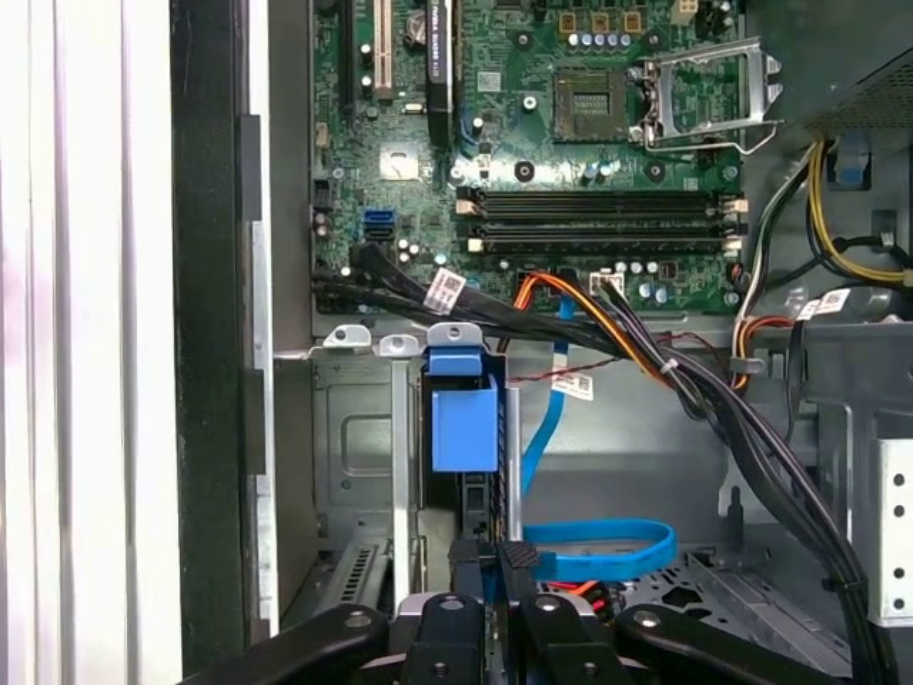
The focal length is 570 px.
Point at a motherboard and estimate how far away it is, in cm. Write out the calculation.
Position in the image: (480, 149)
Edge pixels: (315, 151), (739, 157)
Span in the image = √((739 − 315)² + (157 − 151)²) = 424 px
Real span ≈ 24.4 cm
Distance from the camera = focal length × real span ÷ span in the image = 570 × 24.4 ÷ 424 = 32.8 cm
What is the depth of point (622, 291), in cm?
32.4
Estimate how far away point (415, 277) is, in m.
0.324
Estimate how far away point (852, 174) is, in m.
0.336
